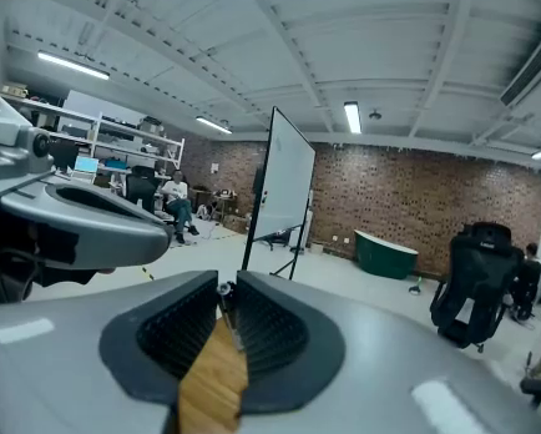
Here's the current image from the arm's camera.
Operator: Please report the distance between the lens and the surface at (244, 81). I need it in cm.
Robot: About 259.3cm.
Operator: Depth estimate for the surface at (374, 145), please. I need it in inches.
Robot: About 147.5in.
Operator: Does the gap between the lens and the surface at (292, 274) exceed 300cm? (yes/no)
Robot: No.
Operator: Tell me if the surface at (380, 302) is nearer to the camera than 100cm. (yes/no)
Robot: No.
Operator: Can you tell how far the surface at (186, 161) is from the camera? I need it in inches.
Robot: About 222.2in.
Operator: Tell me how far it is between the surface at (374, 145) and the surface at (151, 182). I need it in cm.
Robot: About 440.1cm.
